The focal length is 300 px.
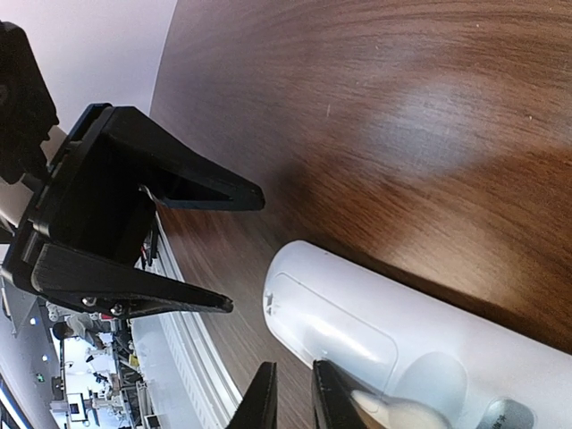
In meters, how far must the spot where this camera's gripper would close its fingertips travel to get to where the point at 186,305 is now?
0.048

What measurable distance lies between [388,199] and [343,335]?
0.047m

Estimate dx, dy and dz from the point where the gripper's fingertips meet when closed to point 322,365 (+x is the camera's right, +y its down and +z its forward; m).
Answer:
(0.008, -0.008, -0.008)

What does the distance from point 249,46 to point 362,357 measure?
197mm

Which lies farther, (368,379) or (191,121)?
(191,121)

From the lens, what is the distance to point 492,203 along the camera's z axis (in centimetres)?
7.0

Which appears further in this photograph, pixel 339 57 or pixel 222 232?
pixel 222 232

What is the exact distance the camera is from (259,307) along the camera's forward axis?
0.168m

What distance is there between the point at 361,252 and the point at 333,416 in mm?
61

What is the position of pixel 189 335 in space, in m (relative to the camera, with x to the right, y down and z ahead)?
(-0.103, 0.126, 0.282)

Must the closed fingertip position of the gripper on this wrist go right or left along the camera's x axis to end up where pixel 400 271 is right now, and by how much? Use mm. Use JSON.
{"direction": "right", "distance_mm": 35}

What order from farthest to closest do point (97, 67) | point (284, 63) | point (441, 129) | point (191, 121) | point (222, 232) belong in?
point (97, 67) → point (191, 121) → point (222, 232) → point (284, 63) → point (441, 129)

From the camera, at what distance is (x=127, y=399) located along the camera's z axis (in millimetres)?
2358

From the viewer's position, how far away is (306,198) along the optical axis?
0.136 metres

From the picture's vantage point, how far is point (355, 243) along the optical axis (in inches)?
4.38

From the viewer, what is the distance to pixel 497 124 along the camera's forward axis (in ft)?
0.222

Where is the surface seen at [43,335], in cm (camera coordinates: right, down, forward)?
(-363.9, 181.2, 317.3)

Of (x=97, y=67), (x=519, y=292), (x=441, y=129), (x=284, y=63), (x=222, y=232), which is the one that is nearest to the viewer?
(x=519, y=292)

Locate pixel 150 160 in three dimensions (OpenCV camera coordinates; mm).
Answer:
(-61, -23, 123)

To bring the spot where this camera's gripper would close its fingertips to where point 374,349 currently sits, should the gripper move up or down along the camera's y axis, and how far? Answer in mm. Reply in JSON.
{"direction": "up", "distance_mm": 17}

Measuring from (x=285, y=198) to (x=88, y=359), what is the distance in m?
4.114

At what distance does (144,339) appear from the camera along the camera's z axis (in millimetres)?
569

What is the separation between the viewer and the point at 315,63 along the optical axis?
0.131 meters

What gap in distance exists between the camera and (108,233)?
134 millimetres

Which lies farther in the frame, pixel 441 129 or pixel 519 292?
pixel 441 129

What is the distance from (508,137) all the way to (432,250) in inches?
1.60

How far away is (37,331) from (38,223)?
508.7 cm
